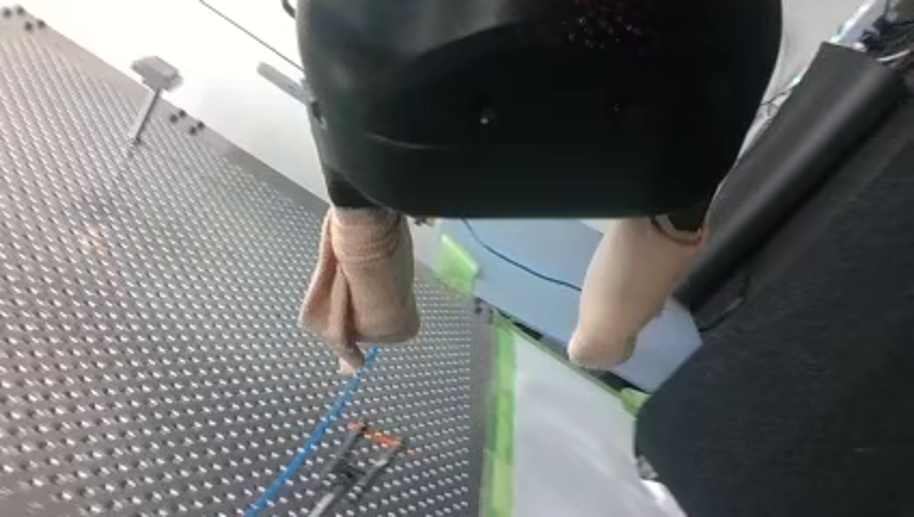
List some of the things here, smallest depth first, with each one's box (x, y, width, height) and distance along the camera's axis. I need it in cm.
- blue cable: [246, 347, 133, 170]; 66.3 cm
- green tape: [485, 319, 32, 198]; 82.9 cm
- green tape: [435, 235, 44, 60]; 111.5 cm
- green tape: [619, 388, 30, 30]; 114.4 cm

